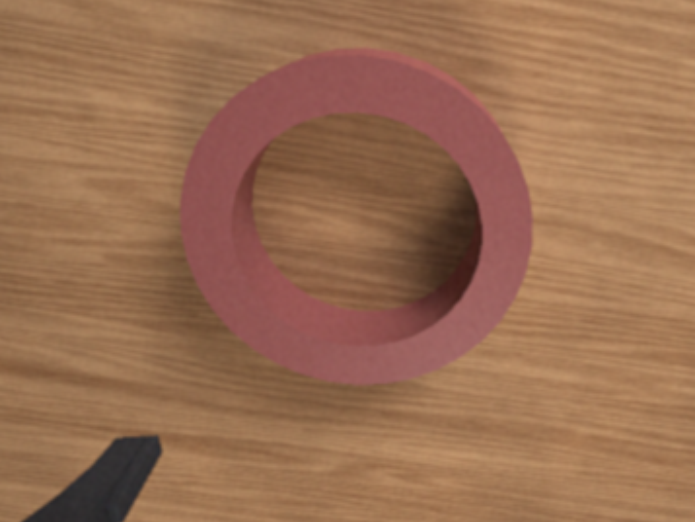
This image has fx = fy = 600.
**Question:** Are your fingers closer to the roll of tape at [306, 318] or the surface at [12, 123]?
**Answer:** That's the roll of tape at [306, 318].

**Question:** In this picture, the surface at [22, 382] is left of the gripper or right?
**Answer:** From what I can see, left.

**Question:** How far ahead of the fingertips is the surface at [22, 382], measured along the gripper's pointing direction?
**Answer:** The surface at [22, 382] is 10.6 cm ahead.

